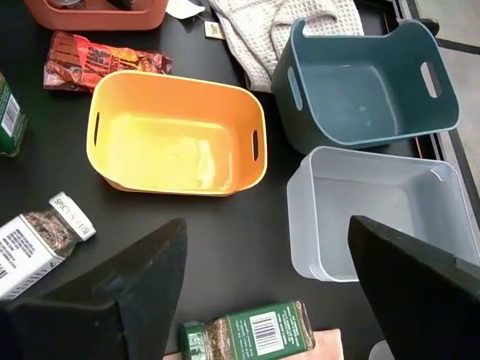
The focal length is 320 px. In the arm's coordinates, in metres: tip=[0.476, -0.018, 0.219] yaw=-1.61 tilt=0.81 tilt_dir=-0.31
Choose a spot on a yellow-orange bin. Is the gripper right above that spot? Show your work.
Yellow-orange bin: pixel (176, 135)
Going straight down, the gripper lands at: (182, 289)
Error right in the image ≈ -0.018 m
Error up in the image ≈ 0.154 m
Image right, in the arm's axes = (cos(yaw), sin(yaw)) = (cos(-1.61), sin(-1.61)) = (-0.039, -0.999)
Image up, in the arm's axes = (-sin(yaw), cos(yaw)) = (0.999, -0.039)
Move = error right * image right + error up * image up = -0.018 * (-0.039, -0.999) + 0.154 * (0.999, -0.039) = (0.155, 0.012) m
New position = tip + move = (0.476, -0.018) + (0.155, 0.012) = (0.631, -0.006) m
Length of the move = sqrt(0.155^2 + 0.012^2) = 0.155 m
Lined up (within 0.02 m)? 0.155 >= 0.02, so no
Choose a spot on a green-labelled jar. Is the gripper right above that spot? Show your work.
Green-labelled jar: pixel (249, 330)
Going straight down, the gripper lands at: (182, 289)
Error right in the image ≈ 0.050 m
Error up in the image ≈ -0.034 m
Image right, in the arm's axes = (cos(yaw), sin(yaw)) = (cos(-1.61), sin(-1.61)) = (-0.039, -0.999)
Image up, in the arm's axes = (-sin(yaw), cos(yaw)) = (0.999, -0.039)
Move = error right * image right + error up * image up = 0.050 * (-0.039, -0.999) + (-0.034) * (0.999, -0.039) = (-0.036, -0.049) m
New position = tip + move = (0.476, -0.018) + (-0.036, -0.049) = (0.440, -0.067) m
Length of the move = sqrt((-0.036)^2 + (-0.049)^2) = 0.061 m
Lined up (within 0.02 m)? 0.061 >= 0.02, so no
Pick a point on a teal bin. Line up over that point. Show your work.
Teal bin: pixel (365, 85)
Going straight down, the gripper lands at: (182, 289)
Error right in the image ≈ 0.233 m
Error up in the image ≈ 0.273 m
Image right, in the arm's axes = (cos(yaw), sin(yaw)) = (cos(-1.61), sin(-1.61)) = (-0.039, -0.999)
Image up, in the arm's axes = (-sin(yaw), cos(yaw)) = (0.999, -0.039)
Move = error right * image right + error up * image up = 0.233 * (-0.039, -0.999) + 0.273 * (0.999, -0.039) = (0.264, -0.243) m
New position = tip + move = (0.476, -0.018) + (0.264, -0.243) = (0.740, -0.261) m
Length of the move = sqrt(0.264^2 + (-0.243)^2) = 0.359 m
Lined up before moving (within 0.02 m)? 0.359 >= 0.02, so no
